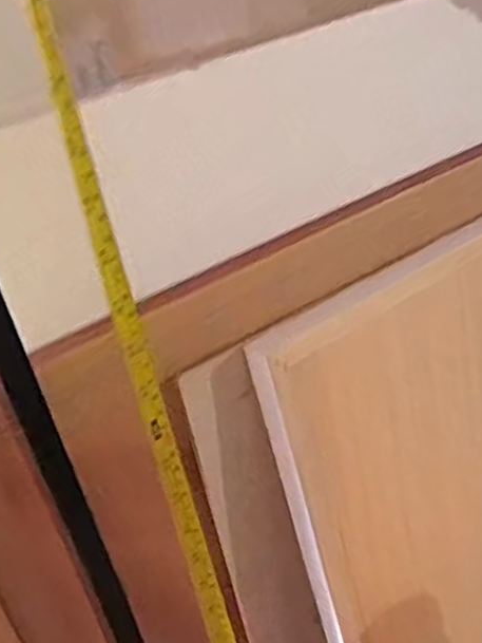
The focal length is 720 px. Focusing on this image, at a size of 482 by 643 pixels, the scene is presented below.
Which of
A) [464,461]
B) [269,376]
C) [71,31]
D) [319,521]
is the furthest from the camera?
[464,461]

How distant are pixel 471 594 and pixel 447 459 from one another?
155 millimetres

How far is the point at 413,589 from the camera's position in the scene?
1.942 feet

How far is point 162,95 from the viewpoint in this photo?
0.405 metres

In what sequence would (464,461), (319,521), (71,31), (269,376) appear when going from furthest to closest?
1. (464,461)
2. (319,521)
3. (269,376)
4. (71,31)

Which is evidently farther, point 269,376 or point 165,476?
point 269,376

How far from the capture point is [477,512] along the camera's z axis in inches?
24.44

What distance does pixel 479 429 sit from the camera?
0.595 m

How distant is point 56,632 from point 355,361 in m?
0.272

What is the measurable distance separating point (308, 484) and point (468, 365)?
17.7 centimetres

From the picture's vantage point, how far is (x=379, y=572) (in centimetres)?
56.1

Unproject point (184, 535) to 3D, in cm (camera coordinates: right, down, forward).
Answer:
(-3.3, 12.7, 41.7)

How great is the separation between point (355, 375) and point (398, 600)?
0.726 feet

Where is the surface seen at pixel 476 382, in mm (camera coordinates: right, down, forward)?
(192, 51, 577)

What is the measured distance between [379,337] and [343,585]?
19.3 centimetres

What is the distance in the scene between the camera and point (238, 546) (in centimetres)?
51.8

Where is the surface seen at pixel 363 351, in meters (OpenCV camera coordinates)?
(0.085, 0.021, 0.491)

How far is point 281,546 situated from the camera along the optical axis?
54.0 cm

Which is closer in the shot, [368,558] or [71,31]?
[71,31]

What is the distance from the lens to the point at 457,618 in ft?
2.081

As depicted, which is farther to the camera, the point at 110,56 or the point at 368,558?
the point at 368,558

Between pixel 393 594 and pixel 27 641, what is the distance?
29.2 centimetres

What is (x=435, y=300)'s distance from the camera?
521 mm
